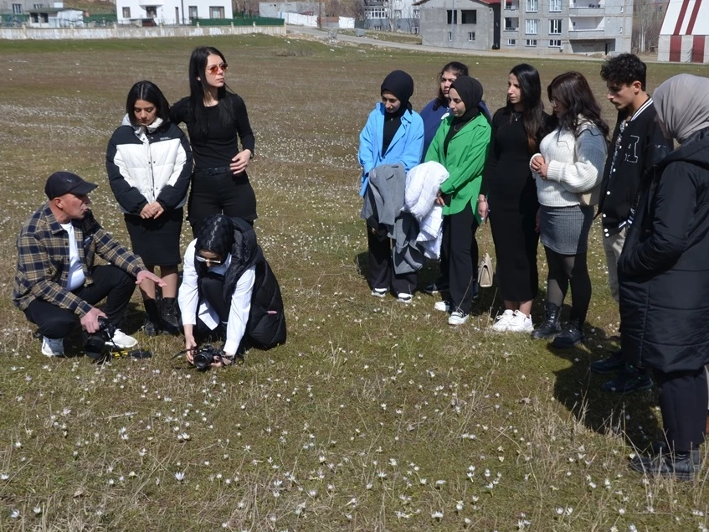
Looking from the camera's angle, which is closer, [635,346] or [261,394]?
[635,346]

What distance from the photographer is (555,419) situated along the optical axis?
624cm

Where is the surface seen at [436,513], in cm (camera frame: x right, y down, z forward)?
(51, 154, 505)

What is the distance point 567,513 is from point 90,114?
84.3 feet

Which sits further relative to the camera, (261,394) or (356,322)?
(356,322)

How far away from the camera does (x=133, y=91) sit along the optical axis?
25.1 feet

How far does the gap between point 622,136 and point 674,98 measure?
1.52 meters

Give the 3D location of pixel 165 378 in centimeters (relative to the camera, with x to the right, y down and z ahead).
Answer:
(-162, 96, 710)

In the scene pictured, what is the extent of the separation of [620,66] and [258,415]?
399 cm

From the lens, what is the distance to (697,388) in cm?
514

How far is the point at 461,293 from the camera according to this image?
866cm

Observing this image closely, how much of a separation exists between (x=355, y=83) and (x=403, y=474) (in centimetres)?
4029

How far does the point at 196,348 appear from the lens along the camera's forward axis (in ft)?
23.9

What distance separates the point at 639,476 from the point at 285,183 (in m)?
12.7

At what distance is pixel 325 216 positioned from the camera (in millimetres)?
14050

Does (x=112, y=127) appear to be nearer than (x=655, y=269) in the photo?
No

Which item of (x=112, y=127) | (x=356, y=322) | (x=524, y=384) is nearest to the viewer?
(x=524, y=384)

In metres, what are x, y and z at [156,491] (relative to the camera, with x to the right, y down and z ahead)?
(-1.30, 1.48, 5.40)

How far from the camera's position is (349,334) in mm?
8297

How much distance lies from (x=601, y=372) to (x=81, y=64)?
1920 inches

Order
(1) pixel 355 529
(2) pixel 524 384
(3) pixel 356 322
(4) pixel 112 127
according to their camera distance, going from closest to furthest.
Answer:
1. (1) pixel 355 529
2. (2) pixel 524 384
3. (3) pixel 356 322
4. (4) pixel 112 127

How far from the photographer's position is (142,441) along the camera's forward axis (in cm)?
607

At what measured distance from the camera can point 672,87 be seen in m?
5.10
